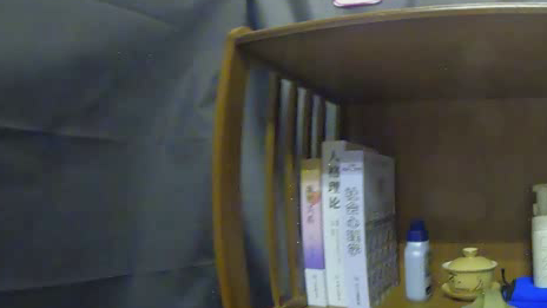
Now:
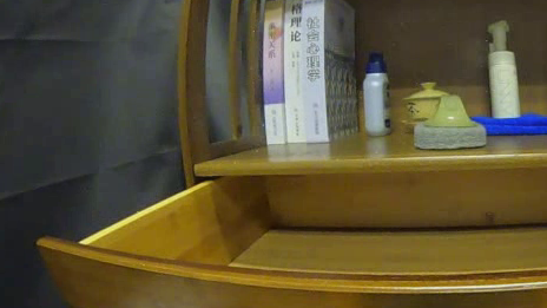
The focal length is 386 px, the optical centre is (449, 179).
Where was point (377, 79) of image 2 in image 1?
[419, 248]
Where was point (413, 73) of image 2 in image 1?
[454, 224]
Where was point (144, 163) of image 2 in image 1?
[182, 272]
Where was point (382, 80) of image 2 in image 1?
[424, 249]
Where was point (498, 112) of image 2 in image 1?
[539, 279]
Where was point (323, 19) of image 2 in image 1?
[362, 189]
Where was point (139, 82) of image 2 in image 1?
[175, 190]
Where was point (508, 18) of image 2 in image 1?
out of view
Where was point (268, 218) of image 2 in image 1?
out of view
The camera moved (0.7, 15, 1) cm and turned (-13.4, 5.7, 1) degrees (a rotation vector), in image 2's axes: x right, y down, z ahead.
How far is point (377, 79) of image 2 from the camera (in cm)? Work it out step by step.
Same point in image 1: (419, 248)
Lens distortion: too large to triangulate
Depth ≈ 53.8 cm
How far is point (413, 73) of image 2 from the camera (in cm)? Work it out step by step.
Same point in image 1: (454, 224)
Lens distortion: too large to triangulate
Depth ≈ 65.8 cm
